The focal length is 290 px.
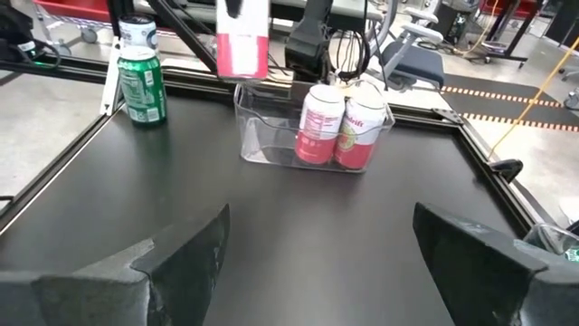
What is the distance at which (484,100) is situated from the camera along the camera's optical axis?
3.34 metres

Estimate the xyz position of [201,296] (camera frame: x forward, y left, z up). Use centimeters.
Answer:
(8.3, 2.6, -3.7)

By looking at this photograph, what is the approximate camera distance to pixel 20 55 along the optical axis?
1.903 ft

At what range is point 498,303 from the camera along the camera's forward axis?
69 millimetres

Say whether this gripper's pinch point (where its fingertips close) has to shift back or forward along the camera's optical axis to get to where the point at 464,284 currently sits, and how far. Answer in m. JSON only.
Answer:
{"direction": "back", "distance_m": 0.029}

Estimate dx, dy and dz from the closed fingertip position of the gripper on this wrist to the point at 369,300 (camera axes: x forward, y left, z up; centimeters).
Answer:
(23.9, -8.1, -14.1)

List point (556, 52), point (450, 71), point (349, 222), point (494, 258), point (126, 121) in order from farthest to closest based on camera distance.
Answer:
point (556, 52)
point (450, 71)
point (126, 121)
point (349, 222)
point (494, 258)

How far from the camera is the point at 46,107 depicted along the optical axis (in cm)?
190.7

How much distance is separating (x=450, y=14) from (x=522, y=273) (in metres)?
5.52

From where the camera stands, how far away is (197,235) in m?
0.08

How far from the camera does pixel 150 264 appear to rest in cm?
6.1

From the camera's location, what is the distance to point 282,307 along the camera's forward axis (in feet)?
1.08

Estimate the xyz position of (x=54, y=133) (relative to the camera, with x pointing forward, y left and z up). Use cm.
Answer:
(172.2, 140.4, 18.6)

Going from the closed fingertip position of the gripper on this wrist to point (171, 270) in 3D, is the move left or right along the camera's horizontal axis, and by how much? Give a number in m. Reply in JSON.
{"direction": "left", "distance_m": 0.038}

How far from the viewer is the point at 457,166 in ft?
1.95

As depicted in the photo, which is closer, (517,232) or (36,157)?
(517,232)

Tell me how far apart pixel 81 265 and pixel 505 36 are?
6.19 metres

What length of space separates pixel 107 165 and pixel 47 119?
1860 millimetres

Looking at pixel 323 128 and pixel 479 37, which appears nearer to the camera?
pixel 323 128

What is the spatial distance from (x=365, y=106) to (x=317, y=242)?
215mm

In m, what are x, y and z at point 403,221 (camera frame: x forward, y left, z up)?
(0.456, -0.171, -0.087)

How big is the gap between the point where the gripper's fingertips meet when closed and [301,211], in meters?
0.34

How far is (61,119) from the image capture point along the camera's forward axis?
183.1cm

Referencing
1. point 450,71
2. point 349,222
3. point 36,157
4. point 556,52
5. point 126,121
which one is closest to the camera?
point 349,222

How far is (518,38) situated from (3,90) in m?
6.21

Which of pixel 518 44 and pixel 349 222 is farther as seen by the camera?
pixel 518 44

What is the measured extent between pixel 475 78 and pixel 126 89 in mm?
4515
